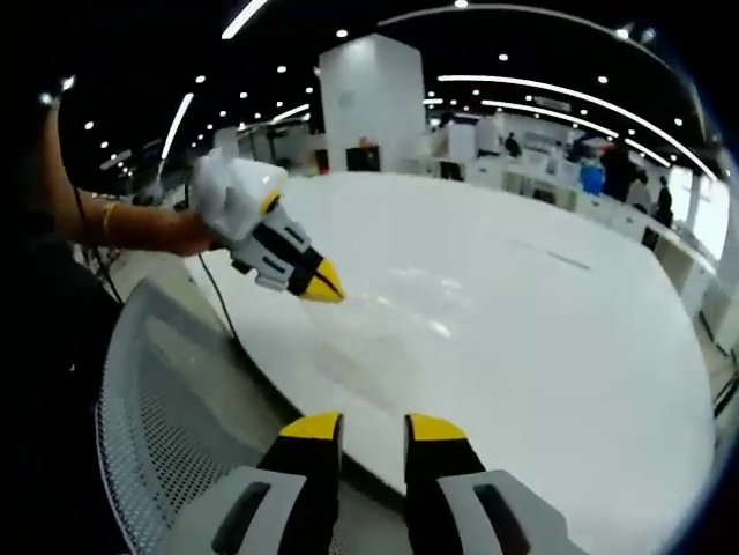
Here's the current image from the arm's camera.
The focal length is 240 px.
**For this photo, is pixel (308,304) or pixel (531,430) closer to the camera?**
pixel (531,430)

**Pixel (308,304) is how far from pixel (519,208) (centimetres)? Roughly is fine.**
83

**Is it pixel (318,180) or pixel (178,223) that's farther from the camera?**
pixel (318,180)

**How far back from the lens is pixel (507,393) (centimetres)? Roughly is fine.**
22

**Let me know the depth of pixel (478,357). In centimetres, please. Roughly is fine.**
27

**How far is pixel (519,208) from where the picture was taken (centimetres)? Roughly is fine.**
75

